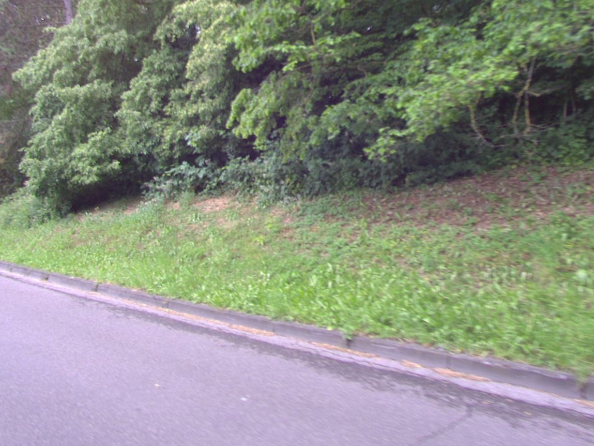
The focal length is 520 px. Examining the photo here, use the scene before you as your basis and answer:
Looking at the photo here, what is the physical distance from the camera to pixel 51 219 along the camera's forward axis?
15729mm

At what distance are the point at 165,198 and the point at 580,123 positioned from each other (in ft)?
31.1

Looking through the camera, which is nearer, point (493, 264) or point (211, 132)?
point (493, 264)

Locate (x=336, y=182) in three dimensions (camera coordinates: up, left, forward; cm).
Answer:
(81, -80, 1050)

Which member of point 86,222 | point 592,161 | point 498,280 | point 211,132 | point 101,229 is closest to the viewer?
point 498,280

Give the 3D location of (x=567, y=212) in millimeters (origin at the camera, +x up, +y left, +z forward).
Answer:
(138, -3470, 6613)

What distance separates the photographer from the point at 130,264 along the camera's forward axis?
9692mm

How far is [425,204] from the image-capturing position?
841 cm

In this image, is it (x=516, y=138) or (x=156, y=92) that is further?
(x=156, y=92)

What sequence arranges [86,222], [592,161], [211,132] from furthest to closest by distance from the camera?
[86,222] → [211,132] → [592,161]

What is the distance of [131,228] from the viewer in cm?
1165

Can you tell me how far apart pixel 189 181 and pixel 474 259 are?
744 cm

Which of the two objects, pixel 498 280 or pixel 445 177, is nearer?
pixel 498 280

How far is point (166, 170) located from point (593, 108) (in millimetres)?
9445

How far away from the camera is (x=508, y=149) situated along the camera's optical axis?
29.5ft

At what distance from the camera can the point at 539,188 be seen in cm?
756

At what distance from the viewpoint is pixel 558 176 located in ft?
25.7

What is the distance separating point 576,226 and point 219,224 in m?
6.56

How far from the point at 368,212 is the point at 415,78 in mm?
2404

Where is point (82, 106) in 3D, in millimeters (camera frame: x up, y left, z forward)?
(3043, 5802, 13783)

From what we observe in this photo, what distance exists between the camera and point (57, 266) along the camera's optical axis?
430 inches

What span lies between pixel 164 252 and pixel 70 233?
18.1 ft

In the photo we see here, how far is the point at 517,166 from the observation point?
28.7ft
